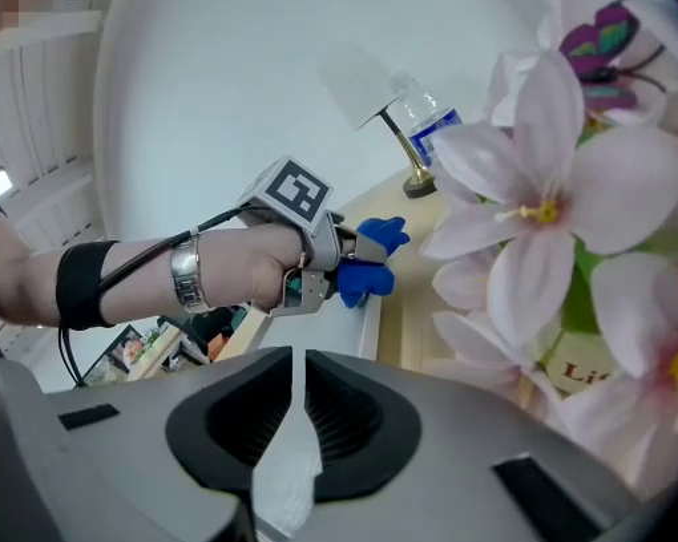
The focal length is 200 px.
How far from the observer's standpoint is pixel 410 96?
16.7cm

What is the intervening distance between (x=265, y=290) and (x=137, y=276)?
0.113 meters

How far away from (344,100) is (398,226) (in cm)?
31.9

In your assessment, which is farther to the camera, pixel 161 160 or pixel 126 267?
pixel 161 160

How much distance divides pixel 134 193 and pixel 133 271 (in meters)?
2.170

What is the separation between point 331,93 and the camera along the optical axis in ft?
1.163

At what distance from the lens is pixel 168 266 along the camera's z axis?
0.418 feet

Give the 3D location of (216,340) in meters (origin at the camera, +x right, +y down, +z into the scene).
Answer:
(-0.891, 0.544, 1.291)

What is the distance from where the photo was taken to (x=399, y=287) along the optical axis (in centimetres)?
29.2

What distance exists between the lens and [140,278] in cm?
11.5

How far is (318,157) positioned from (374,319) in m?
0.726

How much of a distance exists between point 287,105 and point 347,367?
0.894 metres

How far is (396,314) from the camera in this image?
26.0 cm

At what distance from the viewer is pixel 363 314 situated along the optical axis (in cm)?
27.9

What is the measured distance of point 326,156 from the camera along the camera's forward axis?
0.733 metres

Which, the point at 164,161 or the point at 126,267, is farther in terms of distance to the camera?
the point at 164,161

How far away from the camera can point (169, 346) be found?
1.186 m

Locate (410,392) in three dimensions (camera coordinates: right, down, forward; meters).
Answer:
(0.027, 0.045, 0.069)

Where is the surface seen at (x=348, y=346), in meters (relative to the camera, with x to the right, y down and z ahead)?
(0.014, 0.095, 0.251)

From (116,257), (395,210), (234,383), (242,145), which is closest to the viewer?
(234,383)

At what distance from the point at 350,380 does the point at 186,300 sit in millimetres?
145

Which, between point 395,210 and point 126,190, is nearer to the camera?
point 395,210

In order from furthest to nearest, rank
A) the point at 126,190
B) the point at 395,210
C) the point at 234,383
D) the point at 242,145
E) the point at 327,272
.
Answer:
1. the point at 126,190
2. the point at 242,145
3. the point at 395,210
4. the point at 327,272
5. the point at 234,383
